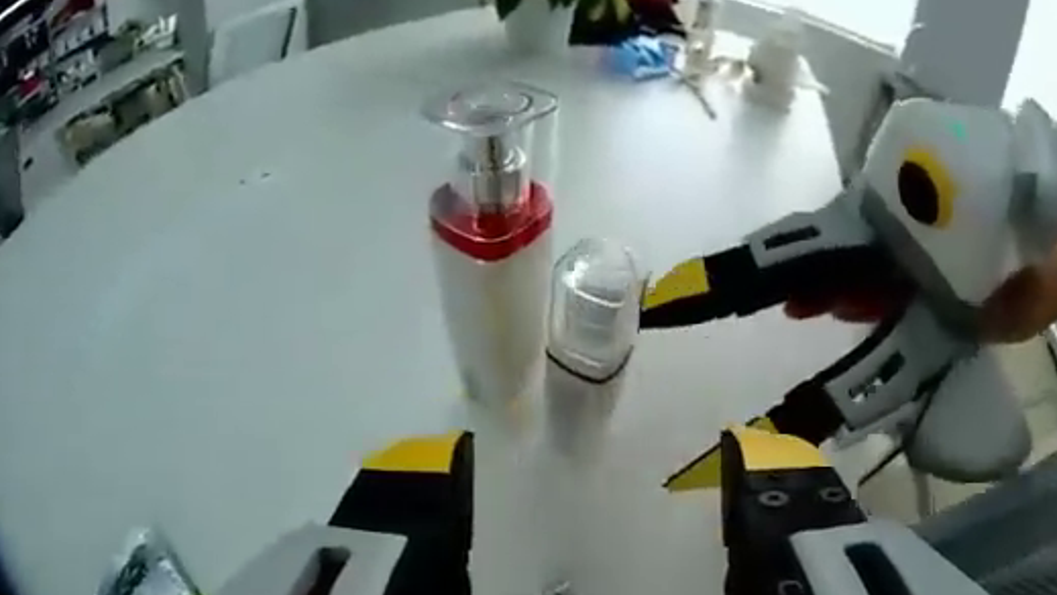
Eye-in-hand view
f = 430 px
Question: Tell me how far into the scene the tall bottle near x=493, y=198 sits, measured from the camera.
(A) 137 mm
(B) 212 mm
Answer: A

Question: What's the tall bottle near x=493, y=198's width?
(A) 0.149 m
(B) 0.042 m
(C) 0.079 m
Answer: B

